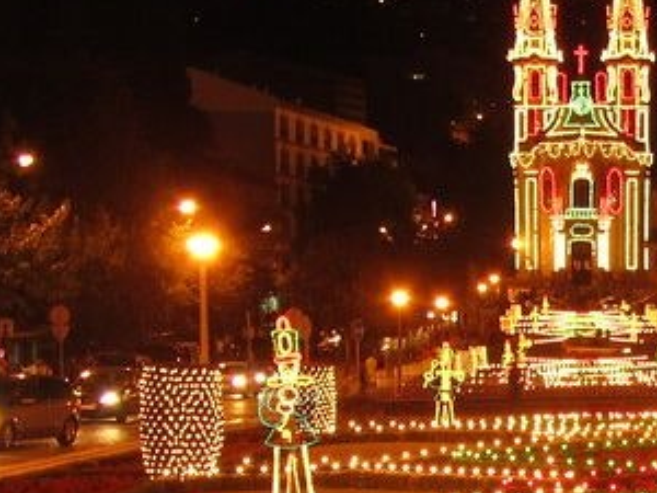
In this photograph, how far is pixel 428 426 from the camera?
3451 cm

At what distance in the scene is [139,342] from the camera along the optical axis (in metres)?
59.7

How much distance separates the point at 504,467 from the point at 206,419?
4034mm

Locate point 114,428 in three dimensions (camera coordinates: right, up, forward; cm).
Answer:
(-467, -398, 4185)

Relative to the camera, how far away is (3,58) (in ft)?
225

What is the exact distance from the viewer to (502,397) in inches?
1729

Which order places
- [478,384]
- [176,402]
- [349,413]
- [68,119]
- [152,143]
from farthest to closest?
1. [152,143]
2. [68,119]
3. [478,384]
4. [349,413]
5. [176,402]

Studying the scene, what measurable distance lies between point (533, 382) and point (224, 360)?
15.9 metres

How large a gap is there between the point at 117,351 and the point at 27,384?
2048 centimetres

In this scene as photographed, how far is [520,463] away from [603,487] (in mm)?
4689

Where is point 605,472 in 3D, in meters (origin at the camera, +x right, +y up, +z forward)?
(3.53, -2.88, 24.19)

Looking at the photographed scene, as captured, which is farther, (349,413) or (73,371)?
(73,371)

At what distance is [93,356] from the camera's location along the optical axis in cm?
5467

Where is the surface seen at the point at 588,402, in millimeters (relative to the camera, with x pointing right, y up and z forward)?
(5802, -3478, 42419)

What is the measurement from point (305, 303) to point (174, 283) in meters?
13.1

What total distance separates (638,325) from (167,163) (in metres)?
19.1

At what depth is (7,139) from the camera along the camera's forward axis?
52.5 m

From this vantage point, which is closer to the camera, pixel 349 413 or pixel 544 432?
pixel 544 432

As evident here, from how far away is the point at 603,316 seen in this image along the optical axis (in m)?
73.7

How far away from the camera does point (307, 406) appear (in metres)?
31.1

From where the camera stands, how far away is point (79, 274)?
179 feet

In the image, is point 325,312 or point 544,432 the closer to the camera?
point 544,432

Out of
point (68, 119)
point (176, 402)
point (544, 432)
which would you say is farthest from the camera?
point (68, 119)
